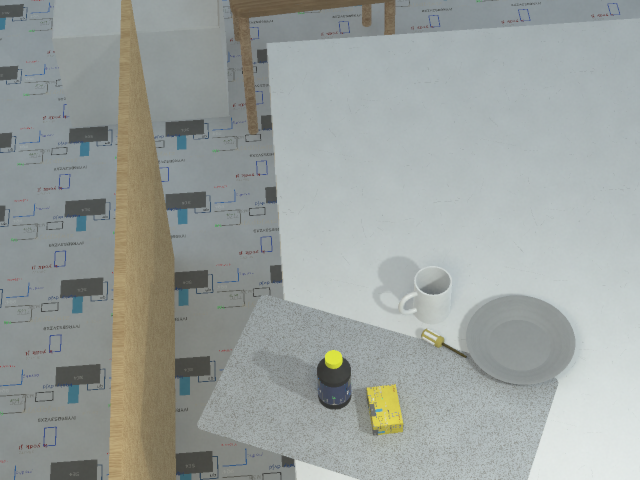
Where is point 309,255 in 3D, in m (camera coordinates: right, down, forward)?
(-0.020, 0.030, 2.763)

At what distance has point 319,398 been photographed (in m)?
2.545

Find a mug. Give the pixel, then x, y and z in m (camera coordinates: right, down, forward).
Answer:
[429, 295], at (0.198, 0.100, 2.586)

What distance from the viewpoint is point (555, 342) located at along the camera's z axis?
8.566 ft

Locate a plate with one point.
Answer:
(520, 339)

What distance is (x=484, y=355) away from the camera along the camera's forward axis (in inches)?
102.11

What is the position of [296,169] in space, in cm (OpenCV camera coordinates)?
(-4.8, -14.3, 290.4)

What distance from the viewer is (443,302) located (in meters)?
2.609

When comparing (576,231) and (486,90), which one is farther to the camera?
(486,90)

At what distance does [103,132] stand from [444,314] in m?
1.651

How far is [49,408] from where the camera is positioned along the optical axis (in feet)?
11.257

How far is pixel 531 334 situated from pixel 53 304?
1.458m

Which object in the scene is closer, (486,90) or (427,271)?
(427,271)

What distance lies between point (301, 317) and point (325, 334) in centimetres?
6.0

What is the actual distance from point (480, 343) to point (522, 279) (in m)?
0.178

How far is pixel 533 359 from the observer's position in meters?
2.593

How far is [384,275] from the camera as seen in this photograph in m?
2.728

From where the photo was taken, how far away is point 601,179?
286.6 centimetres

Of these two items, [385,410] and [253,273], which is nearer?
[385,410]
